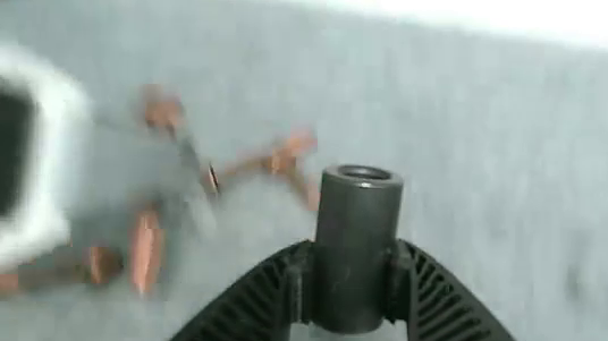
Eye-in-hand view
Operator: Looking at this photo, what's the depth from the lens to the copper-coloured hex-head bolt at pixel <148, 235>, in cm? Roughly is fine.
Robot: 25 cm
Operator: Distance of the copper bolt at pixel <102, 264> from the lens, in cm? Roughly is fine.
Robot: 24 cm
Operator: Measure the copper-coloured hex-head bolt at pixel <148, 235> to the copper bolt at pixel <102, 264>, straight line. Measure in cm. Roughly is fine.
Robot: 2 cm
